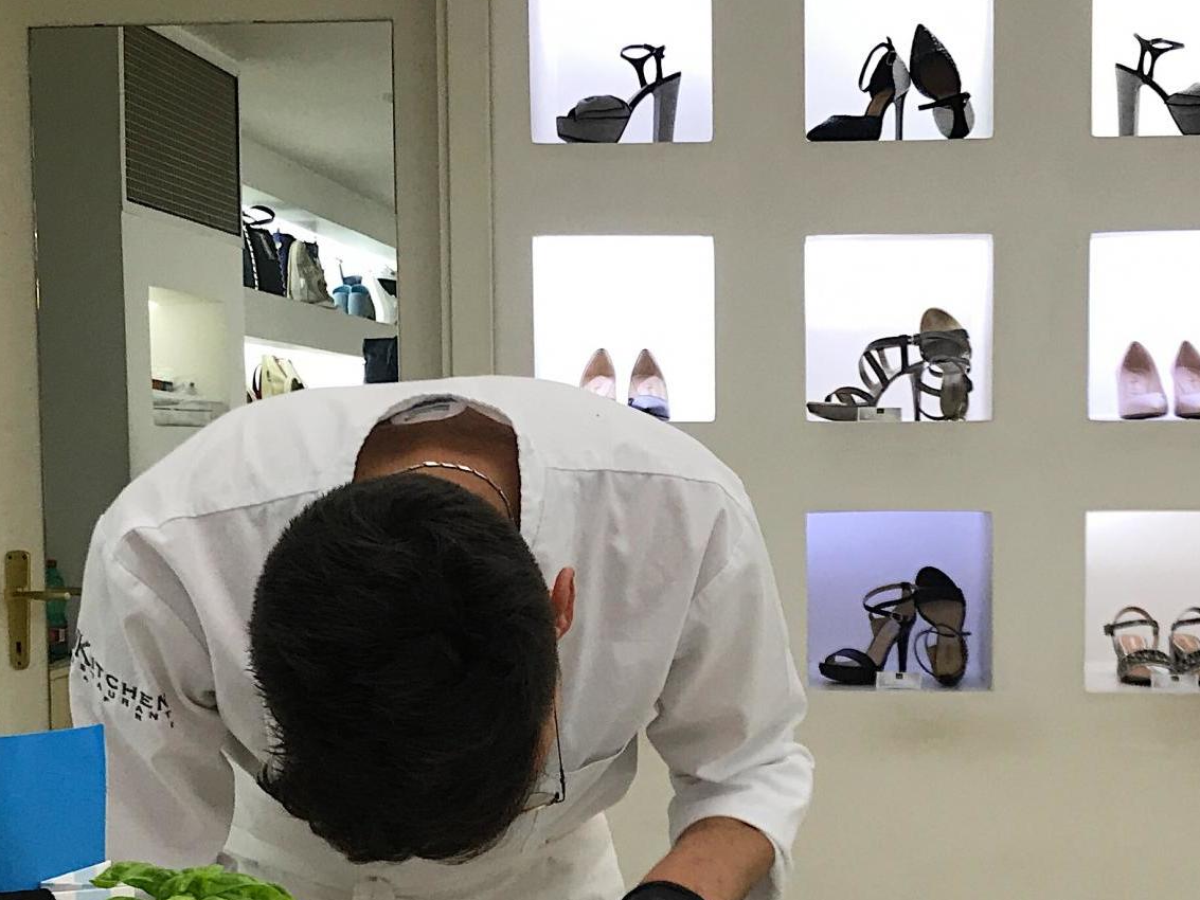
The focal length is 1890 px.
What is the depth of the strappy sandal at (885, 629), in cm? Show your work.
Edges: (912, 582), (841, 685)
Real size across the line of sight ≈ 21.8 cm
Size in pixels = √((912 − 841)² + (685 − 582)²) = 125 px
Depth = focal length × real size / size in pixels = 1890 × 21.8 / 125 = 329.6 cm
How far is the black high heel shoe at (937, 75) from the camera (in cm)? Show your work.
Edges: (914, 27), (964, 138)
Real size across the line of sight ≈ 20.3 cm
Size in pixels = √((964 − 914)² + (138 − 27)²) = 122 px
Depth = focal length × real size / size in pixels = 1890 × 20.3 / 122 = 314.5 cm
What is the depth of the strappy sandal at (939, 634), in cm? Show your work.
Edges: (936, 566), (948, 688)
Real size across the line of sight ≈ 21.2 cm
Size in pixels = √((948 − 936)² + (688 − 566)²) = 123 px
Depth = focal length × real size / size in pixels = 1890 × 21.2 / 123 = 325.8 cm
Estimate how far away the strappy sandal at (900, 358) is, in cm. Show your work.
Edges: (806, 404), (969, 403)
Real size across the line of sight ≈ 27.9 cm
Size in pixels = √((969 − 806)² + (404 − 403)²) = 163 px
Depth = focal length × real size / size in pixels = 1890 × 27.9 / 163 = 323.5 cm
